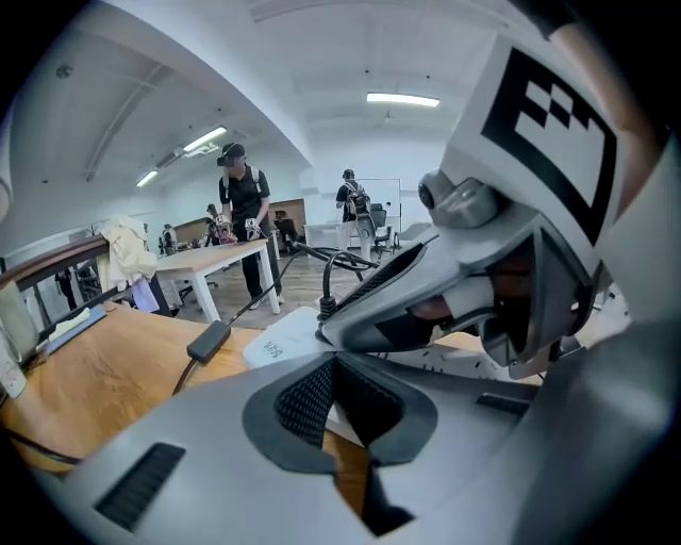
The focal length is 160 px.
### is point 425,262 nearer to camera compared to point 319,215
yes

### is point 230,372 nearer to camera compared to point 272,176
yes

### From where this photo was taken, how far away is point 388,129 in m? Roughly is fine. Leave out the unit.
2.7

### Need depth of point 345,149 from the camera. [m] Roughly is fine. Leave out the unit.
3.0

### From point 319,215, how far is point 345,149 in m? Roughly is fine. Leave out the unit.
1.6

